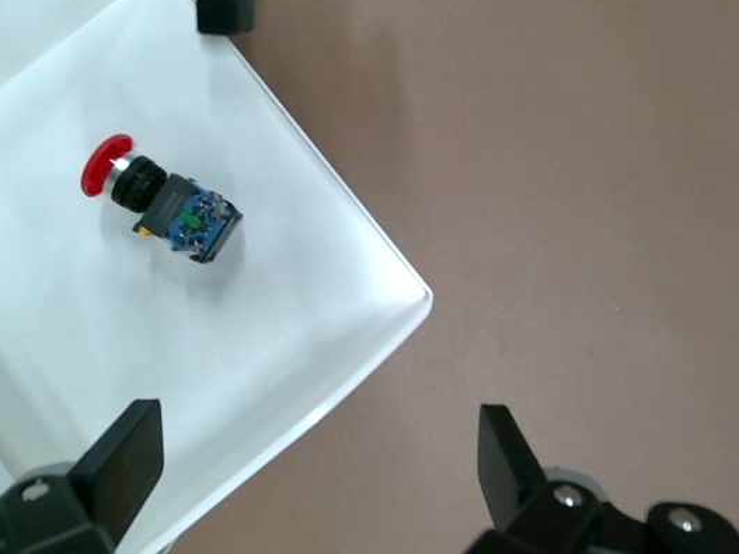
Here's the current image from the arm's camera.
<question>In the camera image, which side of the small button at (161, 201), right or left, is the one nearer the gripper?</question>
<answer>Right</answer>
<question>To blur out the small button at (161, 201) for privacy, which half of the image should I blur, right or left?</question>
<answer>Left</answer>
